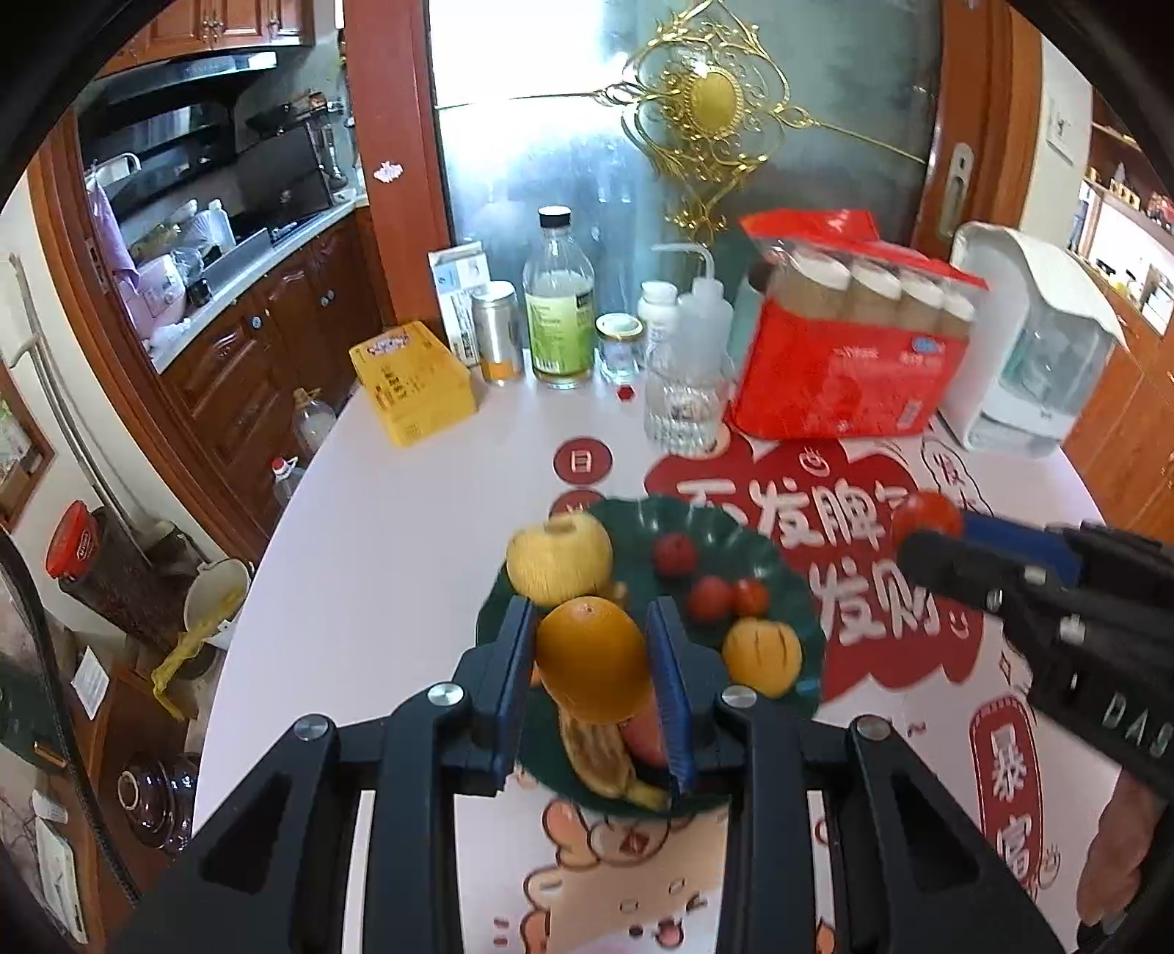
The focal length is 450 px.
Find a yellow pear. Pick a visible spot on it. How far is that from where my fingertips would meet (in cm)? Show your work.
Where the fingertips would meet: at (583, 615), depth ≈ 13.1 cm
Yellow pear: at (560, 558), depth ≈ 28.3 cm
Forward = object depth - fingertip depth = 28.3 - 13.1 = 15.2 cm
Right of the fingertips ≈ -1.5 cm
Down from the fingertips ≈ 0.4 cm
Straight-line distance = sqrt(forward^2 + right^2 + down^2) = sqrt(15.2^2 + (-1.5)^2 + 0.4^2) = 15.3 cm
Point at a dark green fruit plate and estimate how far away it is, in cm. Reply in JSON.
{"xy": [786, 569], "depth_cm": 32.0}
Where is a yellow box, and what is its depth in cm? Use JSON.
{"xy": [415, 382], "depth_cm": 44.1}
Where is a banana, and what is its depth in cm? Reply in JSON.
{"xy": [599, 756], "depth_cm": 22.9}
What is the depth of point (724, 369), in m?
0.40
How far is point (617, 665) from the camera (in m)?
0.11
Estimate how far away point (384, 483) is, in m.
0.42
